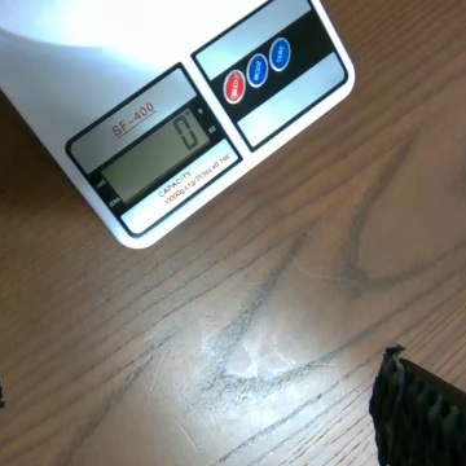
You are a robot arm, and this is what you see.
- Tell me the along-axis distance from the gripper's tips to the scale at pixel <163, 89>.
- 134 mm.
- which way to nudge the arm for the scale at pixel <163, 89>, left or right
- Left.
